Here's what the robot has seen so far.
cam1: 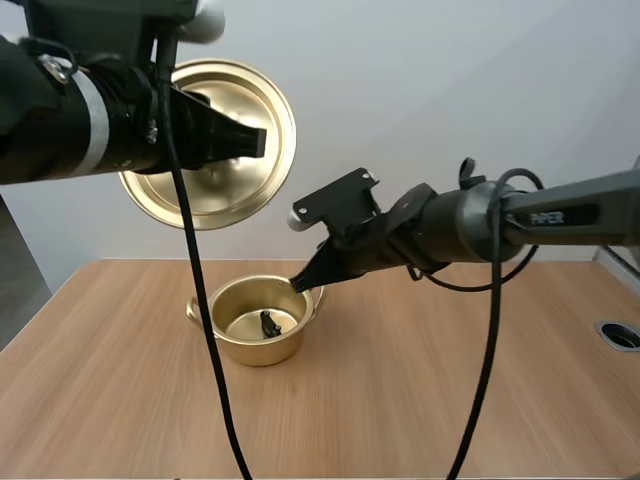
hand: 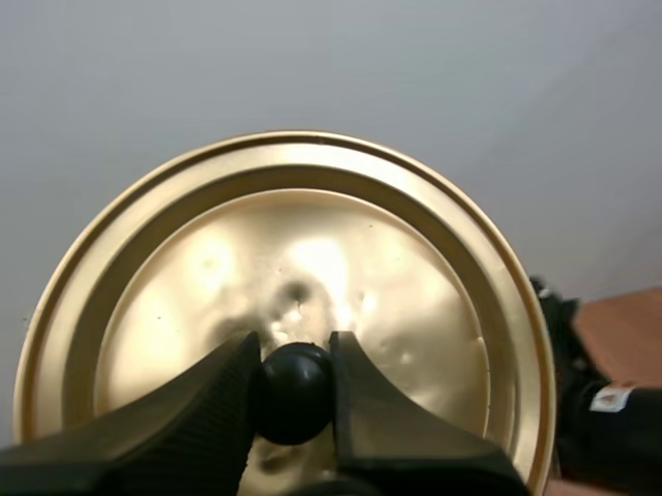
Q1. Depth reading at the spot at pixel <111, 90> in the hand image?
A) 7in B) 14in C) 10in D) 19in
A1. B)

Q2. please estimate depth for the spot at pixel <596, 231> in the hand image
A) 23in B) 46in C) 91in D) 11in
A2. A)

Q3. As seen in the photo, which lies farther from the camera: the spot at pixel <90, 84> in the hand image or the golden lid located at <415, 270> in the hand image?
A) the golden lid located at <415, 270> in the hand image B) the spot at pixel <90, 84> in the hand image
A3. B)

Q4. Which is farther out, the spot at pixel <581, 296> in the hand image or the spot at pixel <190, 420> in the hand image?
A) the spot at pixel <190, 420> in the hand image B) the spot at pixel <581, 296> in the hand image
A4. B)

